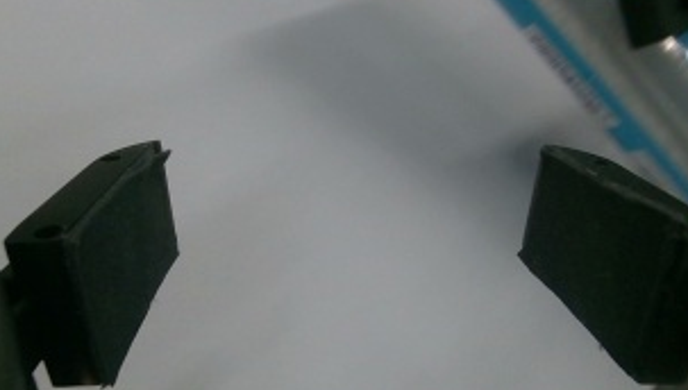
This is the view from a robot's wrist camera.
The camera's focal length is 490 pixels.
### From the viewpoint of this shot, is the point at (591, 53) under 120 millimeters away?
no

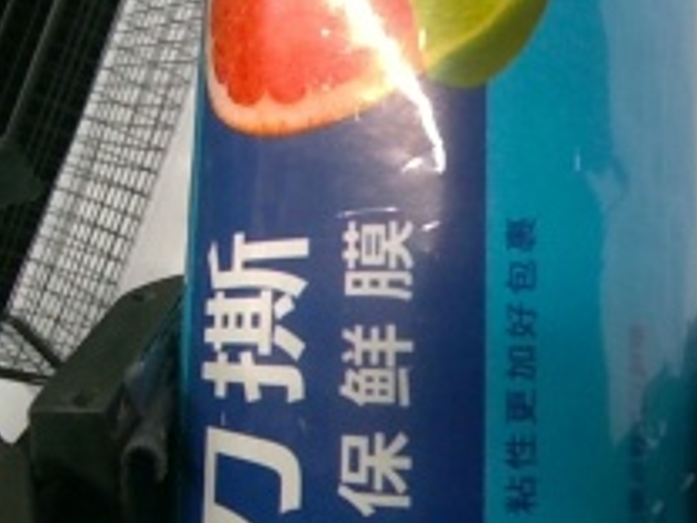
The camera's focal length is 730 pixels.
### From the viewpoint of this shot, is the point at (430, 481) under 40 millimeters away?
no

